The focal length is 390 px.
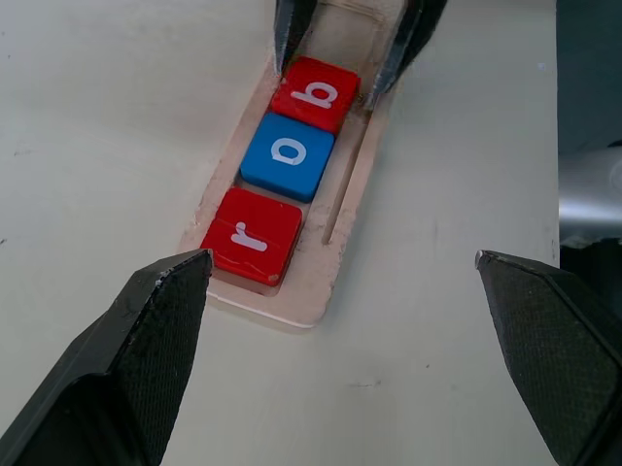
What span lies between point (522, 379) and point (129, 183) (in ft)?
0.487

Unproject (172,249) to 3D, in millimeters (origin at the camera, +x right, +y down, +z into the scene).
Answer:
(-53, 6, 147)

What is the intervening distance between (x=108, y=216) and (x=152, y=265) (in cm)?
8.3

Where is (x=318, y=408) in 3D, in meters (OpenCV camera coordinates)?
(0.003, 0.060, 0.131)

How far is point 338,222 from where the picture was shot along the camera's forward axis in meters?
0.151

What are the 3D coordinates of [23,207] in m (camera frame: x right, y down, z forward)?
(-0.111, -0.010, 0.148)

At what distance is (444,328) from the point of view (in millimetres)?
145

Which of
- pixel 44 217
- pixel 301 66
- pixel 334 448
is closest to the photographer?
pixel 334 448

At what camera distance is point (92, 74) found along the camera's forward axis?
17.3cm

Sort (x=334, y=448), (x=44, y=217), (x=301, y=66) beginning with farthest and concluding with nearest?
(x=301, y=66)
(x=44, y=217)
(x=334, y=448)

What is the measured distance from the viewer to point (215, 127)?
0.552 ft

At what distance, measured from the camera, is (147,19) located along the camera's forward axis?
7.38 inches

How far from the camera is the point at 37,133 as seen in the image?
0.160 meters

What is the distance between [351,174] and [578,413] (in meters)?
0.114

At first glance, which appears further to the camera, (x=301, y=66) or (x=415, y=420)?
(x=301, y=66)

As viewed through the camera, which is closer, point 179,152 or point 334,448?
point 334,448

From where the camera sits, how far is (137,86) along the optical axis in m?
0.173

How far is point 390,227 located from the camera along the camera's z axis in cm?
15.8

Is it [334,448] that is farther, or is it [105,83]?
[105,83]

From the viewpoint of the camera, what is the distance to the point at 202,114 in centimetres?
17.0

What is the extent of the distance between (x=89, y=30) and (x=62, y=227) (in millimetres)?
102

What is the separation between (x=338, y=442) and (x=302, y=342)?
0.114 ft

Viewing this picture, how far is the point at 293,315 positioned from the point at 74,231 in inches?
3.54
